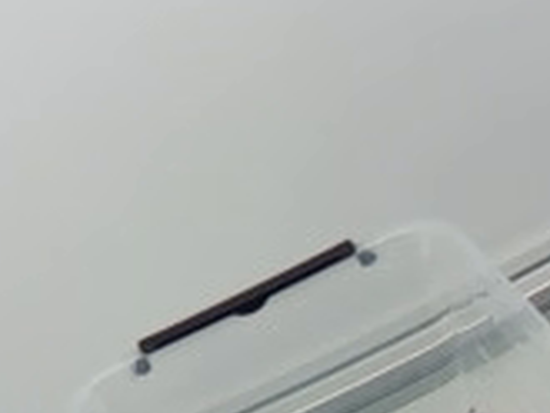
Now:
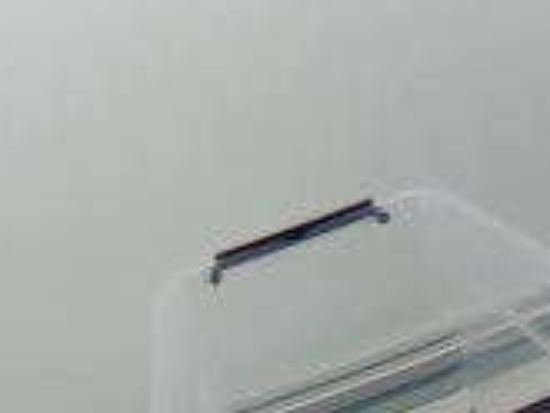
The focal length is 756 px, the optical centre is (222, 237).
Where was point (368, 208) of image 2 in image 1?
[346, 250]
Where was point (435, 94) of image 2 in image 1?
[408, 28]
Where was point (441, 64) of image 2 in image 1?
out of view
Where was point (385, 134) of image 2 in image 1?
[342, 86]
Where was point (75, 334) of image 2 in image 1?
out of view
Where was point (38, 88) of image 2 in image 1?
out of view
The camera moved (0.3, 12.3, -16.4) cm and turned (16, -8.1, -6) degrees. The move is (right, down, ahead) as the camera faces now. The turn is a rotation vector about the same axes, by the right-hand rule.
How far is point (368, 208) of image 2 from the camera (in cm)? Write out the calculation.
Same point in image 1: (346, 250)
Lens distortion: small
Corrected for the turn = (346, 250) rotated by (-16, 8.1, 6) degrees = (455, 493)
Disparity in y = 493 - 208 = 285 px
Pixels from centre = 493 - 237 = 256 px
Depth = (focal length * move down - pixels from centre * move ahead) / disparity = (756 * 12.3 - 256 * (-16.4)) / 285 = (9298.8 - (-4198.4)) / 285 = 13497.2 / 285 = 47.4 cm
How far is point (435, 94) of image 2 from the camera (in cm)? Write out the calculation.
Same point in image 1: (408, 28)
Lens distortion: too large to triangulate
Estimated depth ≈ 57.2 cm
